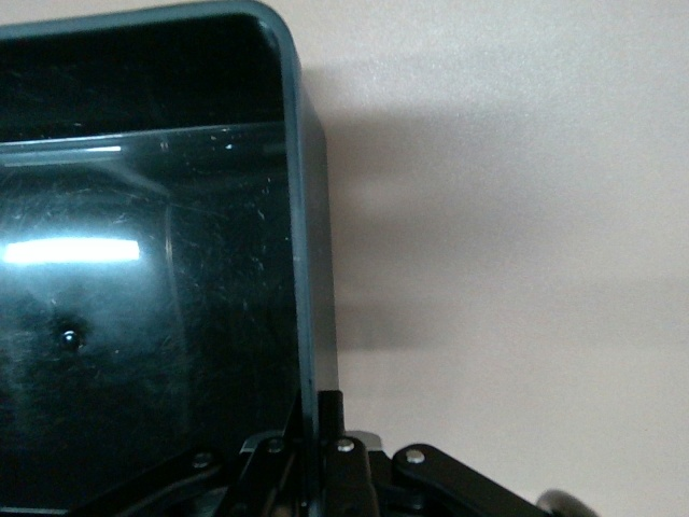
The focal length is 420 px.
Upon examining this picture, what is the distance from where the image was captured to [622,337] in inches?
8.70

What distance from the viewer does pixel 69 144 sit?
206 mm

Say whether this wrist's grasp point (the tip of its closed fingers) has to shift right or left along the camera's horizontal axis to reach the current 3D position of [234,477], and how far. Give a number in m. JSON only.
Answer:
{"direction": "left", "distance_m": 0.019}

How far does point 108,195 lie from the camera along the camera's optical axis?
0.685 ft

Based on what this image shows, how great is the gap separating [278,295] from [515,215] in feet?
0.412

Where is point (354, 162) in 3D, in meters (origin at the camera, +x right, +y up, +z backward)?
(0.004, 0.048, -0.206)

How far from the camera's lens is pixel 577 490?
257 millimetres

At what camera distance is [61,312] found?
0.226 meters

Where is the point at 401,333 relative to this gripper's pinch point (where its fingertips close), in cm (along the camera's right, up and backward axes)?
(4.1, 1.9, -7.0)

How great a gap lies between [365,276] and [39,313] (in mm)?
181

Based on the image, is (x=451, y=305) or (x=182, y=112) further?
(x=451, y=305)

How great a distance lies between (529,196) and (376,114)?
8.4cm

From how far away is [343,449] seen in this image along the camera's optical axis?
115mm

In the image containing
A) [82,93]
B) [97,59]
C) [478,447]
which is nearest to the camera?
[97,59]

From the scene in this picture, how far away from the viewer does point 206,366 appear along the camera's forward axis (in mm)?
224

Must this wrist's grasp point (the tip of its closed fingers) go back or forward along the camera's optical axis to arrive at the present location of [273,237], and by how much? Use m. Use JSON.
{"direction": "forward", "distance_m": 0.045}

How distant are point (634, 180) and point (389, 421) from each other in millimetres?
185

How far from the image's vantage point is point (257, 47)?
0.118 metres

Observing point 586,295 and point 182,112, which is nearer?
point 182,112

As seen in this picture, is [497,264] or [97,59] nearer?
[97,59]

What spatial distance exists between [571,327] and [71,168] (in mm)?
272

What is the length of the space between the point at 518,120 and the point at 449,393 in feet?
0.504

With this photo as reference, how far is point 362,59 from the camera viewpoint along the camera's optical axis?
189 mm

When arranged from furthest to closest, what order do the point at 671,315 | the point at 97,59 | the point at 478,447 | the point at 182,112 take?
the point at 478,447
the point at 671,315
the point at 182,112
the point at 97,59

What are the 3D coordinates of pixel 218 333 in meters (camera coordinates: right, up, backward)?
(-0.068, -0.039, -0.220)

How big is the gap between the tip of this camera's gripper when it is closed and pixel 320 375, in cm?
3.3

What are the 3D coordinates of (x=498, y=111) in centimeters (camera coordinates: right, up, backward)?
(7.0, 6.8, -19.1)
